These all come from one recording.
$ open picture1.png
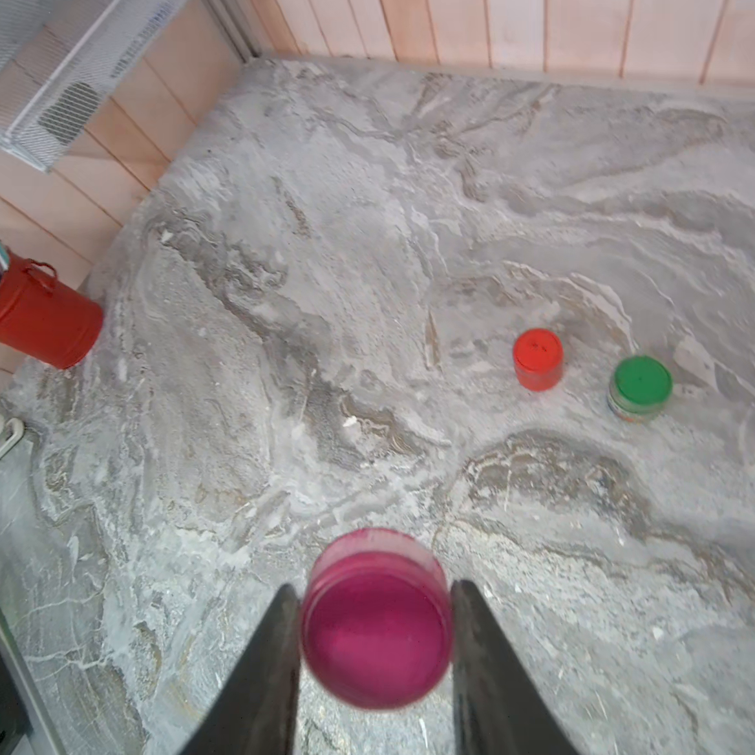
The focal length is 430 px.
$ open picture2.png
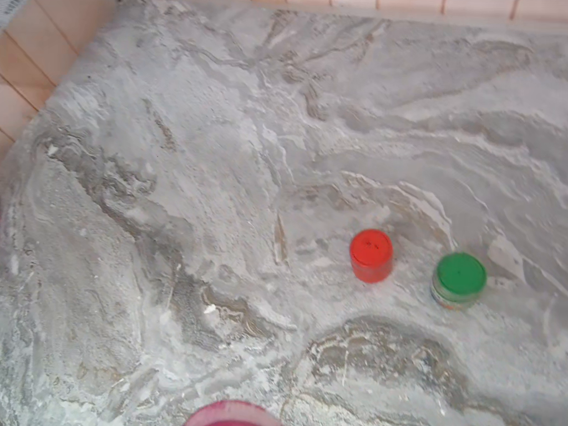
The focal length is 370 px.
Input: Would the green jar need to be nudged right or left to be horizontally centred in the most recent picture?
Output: Left
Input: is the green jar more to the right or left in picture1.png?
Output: Right
